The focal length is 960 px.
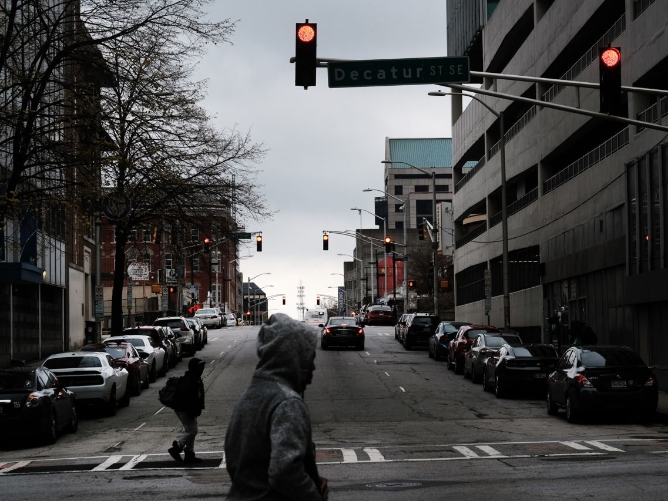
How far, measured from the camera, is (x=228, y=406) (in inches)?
979

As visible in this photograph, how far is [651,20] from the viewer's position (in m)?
28.2

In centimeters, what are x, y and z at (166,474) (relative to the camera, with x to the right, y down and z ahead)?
(-231, 309, 1315)

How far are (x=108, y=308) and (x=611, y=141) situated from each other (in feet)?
170

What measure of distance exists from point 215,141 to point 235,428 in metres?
30.9

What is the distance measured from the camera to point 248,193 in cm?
3568

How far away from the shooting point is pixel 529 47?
44.8 meters

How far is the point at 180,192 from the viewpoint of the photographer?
32536 millimetres

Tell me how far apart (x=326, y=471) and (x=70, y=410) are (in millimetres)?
8364

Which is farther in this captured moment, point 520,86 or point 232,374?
point 520,86

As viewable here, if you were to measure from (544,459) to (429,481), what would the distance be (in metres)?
2.77

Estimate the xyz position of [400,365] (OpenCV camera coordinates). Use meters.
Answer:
(2.59, 4.46, 37.03)

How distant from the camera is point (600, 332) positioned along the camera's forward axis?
33107 millimetres

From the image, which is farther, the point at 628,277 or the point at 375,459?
the point at 628,277

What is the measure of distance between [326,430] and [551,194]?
80.4ft

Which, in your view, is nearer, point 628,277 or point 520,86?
point 628,277

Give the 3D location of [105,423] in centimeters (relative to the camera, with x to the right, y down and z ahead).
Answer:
(-519, 392, 2165)

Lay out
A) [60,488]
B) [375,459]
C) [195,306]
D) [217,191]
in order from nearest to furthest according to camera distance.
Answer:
[60,488] → [375,459] → [217,191] → [195,306]

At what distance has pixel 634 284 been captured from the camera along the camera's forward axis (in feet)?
92.4

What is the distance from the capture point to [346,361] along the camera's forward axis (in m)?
38.9

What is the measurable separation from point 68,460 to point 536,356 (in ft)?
46.5

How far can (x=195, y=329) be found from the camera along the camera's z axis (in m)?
44.8

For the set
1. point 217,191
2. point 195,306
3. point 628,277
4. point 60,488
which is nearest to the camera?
point 60,488
